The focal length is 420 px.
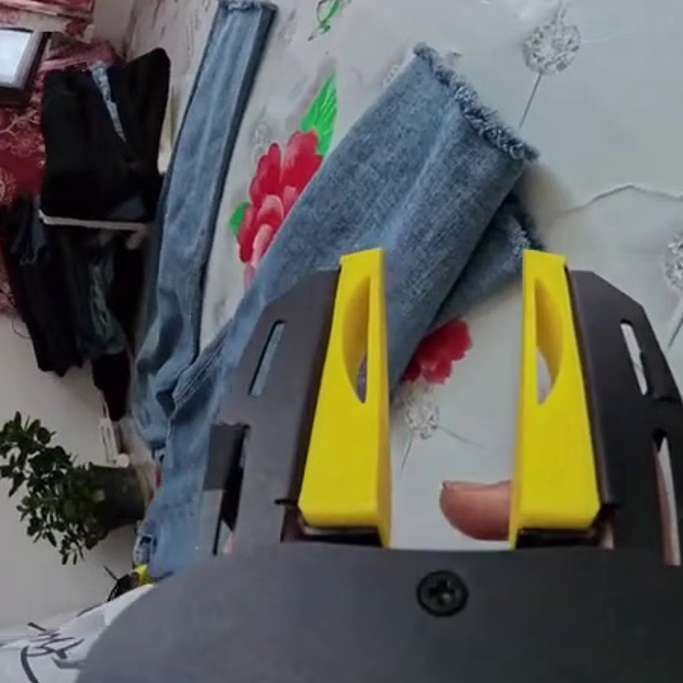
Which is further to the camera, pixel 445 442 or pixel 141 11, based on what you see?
pixel 141 11

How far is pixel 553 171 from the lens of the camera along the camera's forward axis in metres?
0.188

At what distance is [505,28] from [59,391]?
1.906 meters

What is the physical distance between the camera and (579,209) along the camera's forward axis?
0.593ft

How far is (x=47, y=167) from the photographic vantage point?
661mm

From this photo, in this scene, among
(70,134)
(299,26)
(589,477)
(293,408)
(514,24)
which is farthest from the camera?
(70,134)

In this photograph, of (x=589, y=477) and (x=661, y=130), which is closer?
(x=589, y=477)

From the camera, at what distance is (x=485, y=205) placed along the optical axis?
0.207 m

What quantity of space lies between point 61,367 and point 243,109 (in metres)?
0.872

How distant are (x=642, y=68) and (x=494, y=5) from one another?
0.369 feet

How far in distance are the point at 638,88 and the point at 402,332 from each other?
190 millimetres

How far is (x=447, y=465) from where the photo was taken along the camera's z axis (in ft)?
0.890

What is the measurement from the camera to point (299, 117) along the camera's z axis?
1.261 feet

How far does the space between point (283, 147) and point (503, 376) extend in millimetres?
324

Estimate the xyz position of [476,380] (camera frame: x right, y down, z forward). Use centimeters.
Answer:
(7.9, 2.5, 24.5)

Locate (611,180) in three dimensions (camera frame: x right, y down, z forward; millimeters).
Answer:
(129, -75, 165)

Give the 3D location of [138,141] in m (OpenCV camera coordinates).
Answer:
(-0.410, -0.363, 0.724)

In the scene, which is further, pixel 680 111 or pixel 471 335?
pixel 471 335

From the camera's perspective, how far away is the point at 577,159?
177 millimetres

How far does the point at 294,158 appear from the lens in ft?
1.286

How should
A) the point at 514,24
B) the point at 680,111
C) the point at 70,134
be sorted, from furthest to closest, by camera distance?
the point at 70,134, the point at 514,24, the point at 680,111

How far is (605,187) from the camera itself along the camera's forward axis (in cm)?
16.8

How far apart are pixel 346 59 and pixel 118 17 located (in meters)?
1.866
